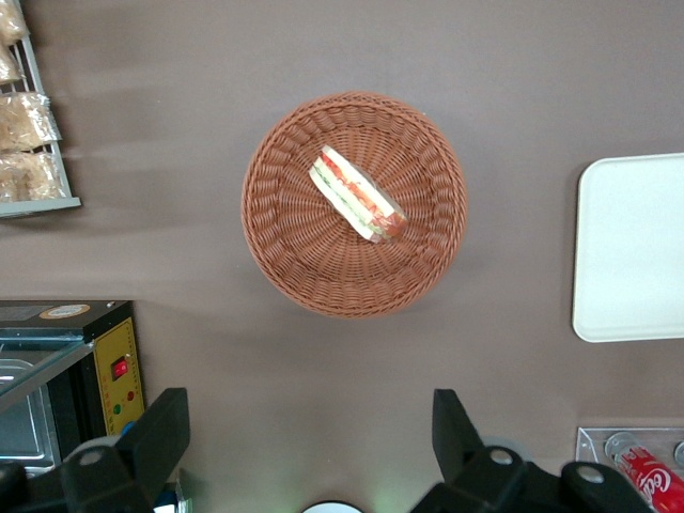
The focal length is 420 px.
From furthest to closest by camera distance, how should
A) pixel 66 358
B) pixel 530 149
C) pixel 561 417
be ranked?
pixel 561 417, pixel 530 149, pixel 66 358

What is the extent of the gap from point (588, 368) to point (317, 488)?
47.7cm

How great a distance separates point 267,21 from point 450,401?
567 millimetres

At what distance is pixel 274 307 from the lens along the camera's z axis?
630 millimetres

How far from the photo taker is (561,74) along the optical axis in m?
0.545

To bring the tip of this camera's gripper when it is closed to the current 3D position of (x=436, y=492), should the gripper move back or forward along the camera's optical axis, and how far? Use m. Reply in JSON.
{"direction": "back", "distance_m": 0.079}

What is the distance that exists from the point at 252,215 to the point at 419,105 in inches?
10.64

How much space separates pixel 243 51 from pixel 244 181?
0.178 metres

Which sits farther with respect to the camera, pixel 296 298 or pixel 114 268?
pixel 114 268

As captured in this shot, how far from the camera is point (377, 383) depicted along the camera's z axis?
64.9cm

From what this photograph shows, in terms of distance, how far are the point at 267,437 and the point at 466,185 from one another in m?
0.505

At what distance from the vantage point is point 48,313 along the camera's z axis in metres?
0.569

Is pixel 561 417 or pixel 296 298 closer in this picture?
pixel 296 298

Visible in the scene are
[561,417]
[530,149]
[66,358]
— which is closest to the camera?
[66,358]

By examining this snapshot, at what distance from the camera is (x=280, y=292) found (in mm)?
627

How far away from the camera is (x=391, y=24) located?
1.773 feet

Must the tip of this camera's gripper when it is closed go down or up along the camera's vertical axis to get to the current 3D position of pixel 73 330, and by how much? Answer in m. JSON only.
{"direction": "down", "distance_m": 0.034}

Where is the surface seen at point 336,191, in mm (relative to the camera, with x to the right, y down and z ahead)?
(-11, -86, 507)

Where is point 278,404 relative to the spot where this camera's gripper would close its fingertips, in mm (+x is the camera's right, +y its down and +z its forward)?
(-95, 176, 501)

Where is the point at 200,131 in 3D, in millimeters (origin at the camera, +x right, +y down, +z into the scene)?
(-203, -183, 580)

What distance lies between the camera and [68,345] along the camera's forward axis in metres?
0.510

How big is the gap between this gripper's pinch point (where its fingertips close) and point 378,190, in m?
0.353

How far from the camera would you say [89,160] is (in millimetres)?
595

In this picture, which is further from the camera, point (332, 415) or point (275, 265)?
point (332, 415)

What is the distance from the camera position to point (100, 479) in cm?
9.6

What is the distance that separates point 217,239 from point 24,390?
11.33 inches

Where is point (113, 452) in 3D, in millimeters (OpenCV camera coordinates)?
(-60, 49, 107)
